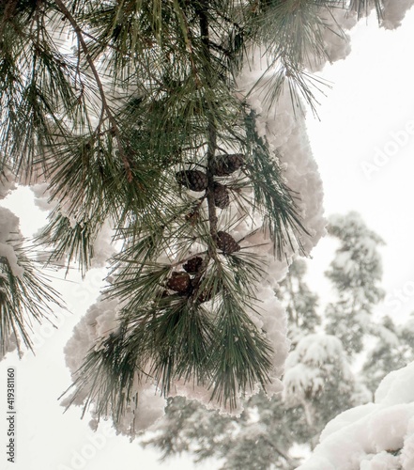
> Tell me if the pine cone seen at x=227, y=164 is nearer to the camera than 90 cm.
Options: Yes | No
No
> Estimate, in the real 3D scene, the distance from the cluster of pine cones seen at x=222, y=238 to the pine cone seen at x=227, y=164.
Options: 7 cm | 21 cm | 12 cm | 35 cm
12 cm
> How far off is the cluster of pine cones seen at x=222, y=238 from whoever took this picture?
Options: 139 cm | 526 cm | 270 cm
139 cm
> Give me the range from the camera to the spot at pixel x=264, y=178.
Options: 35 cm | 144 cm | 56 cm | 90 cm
144 cm
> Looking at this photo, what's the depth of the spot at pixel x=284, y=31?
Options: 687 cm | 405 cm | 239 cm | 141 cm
141 cm
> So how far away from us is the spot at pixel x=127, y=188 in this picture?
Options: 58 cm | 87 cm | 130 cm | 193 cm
130 cm
